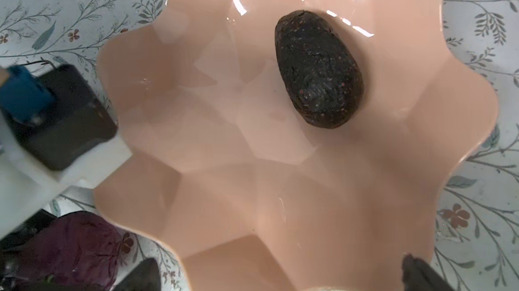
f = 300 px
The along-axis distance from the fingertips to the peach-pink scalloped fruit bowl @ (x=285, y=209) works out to 9cm.
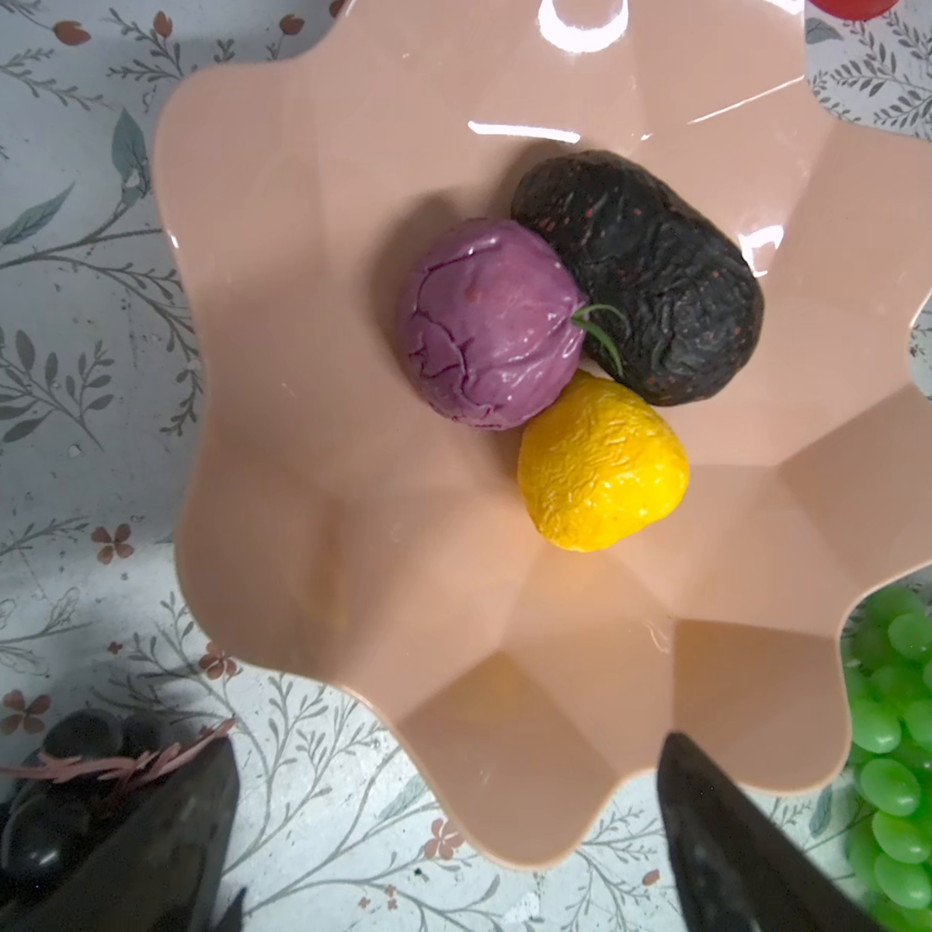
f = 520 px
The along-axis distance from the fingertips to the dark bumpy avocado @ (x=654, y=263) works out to 10cm.
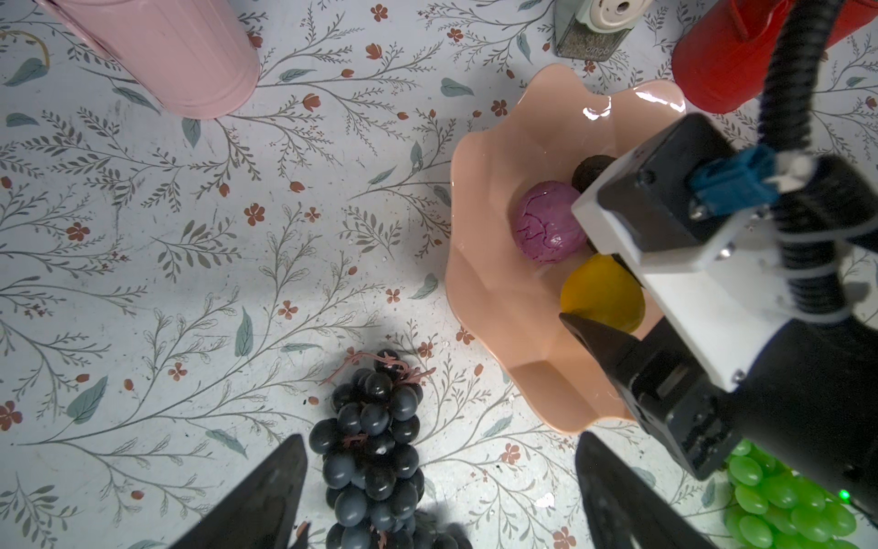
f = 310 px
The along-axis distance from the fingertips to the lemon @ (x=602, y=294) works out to 11cm.
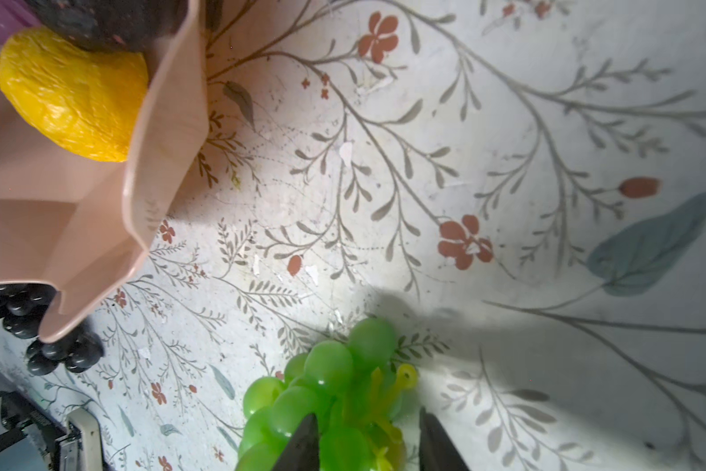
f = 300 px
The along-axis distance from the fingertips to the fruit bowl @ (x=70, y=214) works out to 11cm.
